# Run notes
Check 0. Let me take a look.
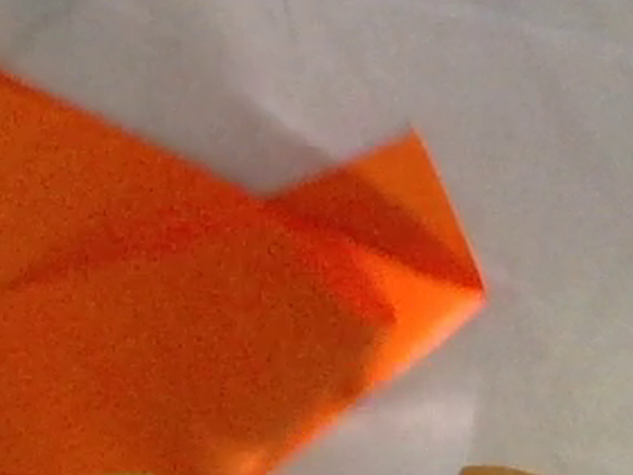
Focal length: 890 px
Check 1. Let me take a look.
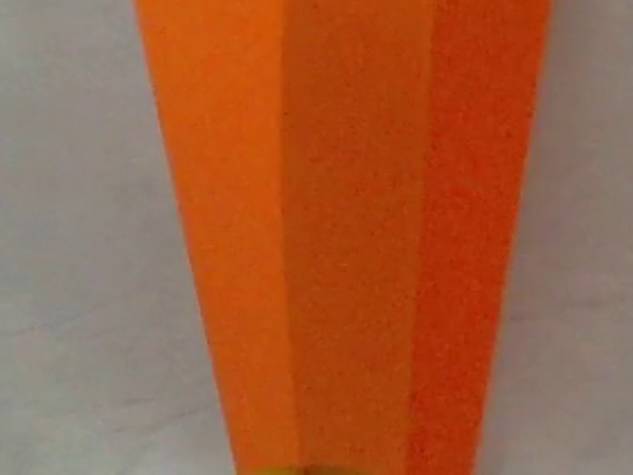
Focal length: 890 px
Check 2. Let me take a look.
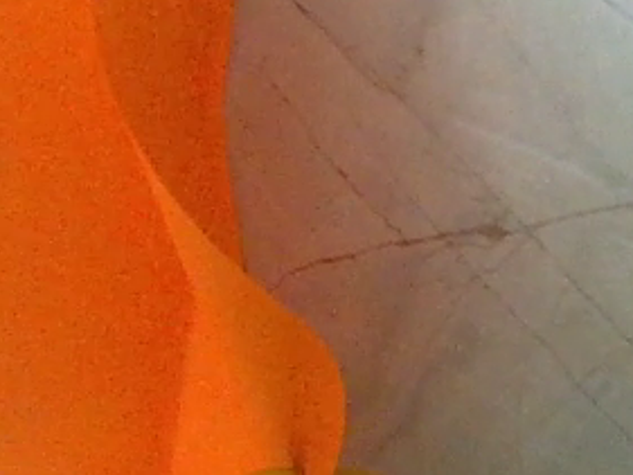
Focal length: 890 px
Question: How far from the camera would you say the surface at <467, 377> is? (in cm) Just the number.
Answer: 9.0

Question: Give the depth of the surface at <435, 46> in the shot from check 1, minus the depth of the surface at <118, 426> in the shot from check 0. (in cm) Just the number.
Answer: 7.0

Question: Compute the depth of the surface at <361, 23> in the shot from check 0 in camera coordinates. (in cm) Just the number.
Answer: 8.6

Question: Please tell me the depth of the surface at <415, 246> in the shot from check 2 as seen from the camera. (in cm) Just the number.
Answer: 8.9

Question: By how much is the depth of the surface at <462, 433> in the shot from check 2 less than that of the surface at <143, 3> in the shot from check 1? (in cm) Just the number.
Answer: 10.9

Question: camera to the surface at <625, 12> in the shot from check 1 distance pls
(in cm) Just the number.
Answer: 16.8

